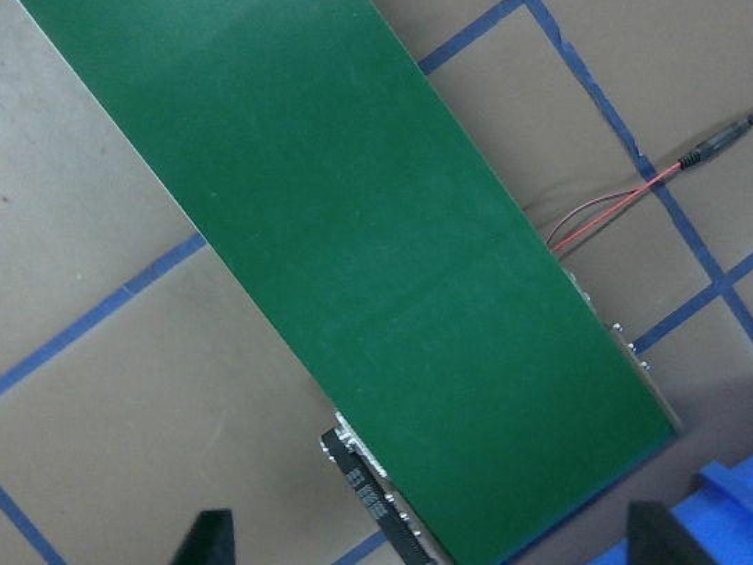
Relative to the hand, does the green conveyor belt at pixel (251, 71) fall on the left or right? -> The answer is left.
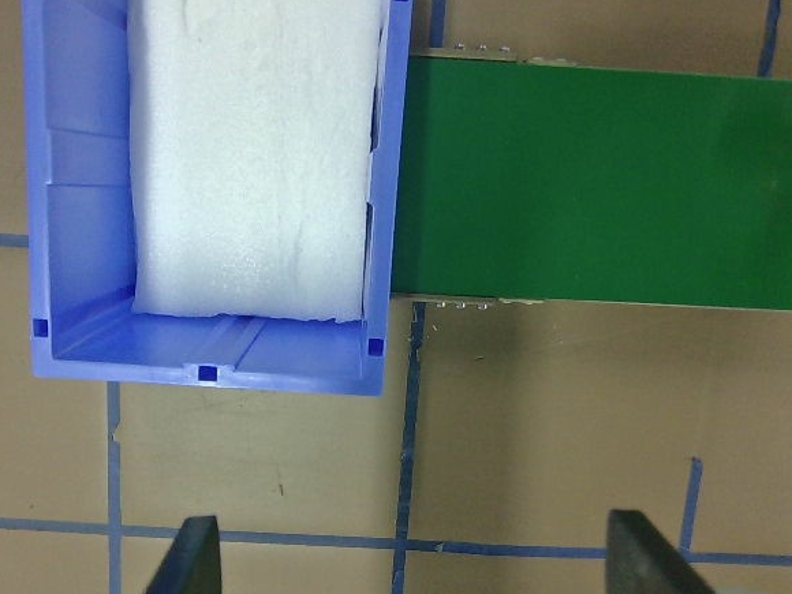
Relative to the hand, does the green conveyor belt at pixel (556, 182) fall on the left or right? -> The answer is right.
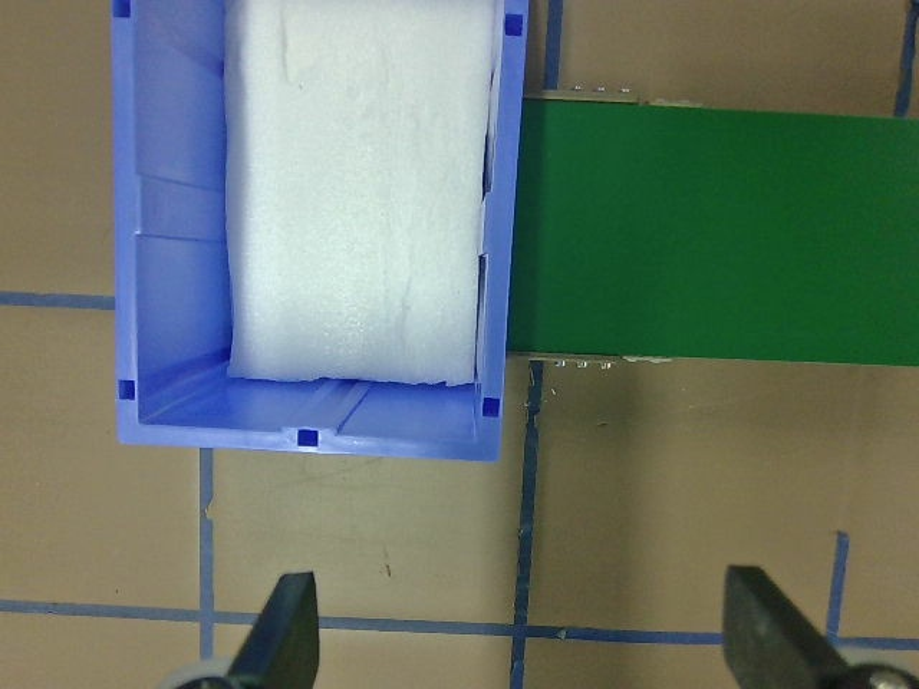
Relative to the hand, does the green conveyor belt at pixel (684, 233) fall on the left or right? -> The answer is right.
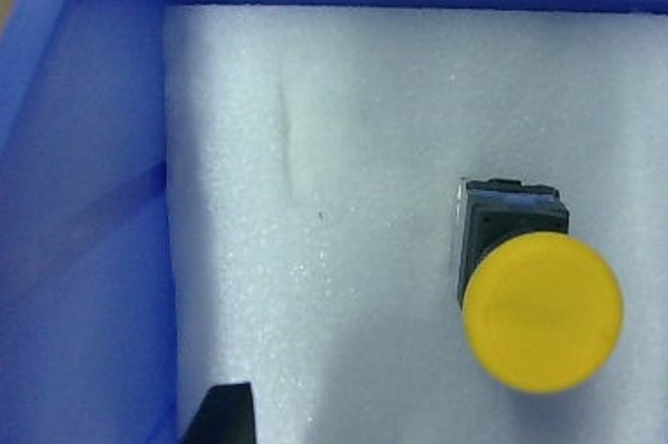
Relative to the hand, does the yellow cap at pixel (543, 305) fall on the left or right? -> The answer is right.
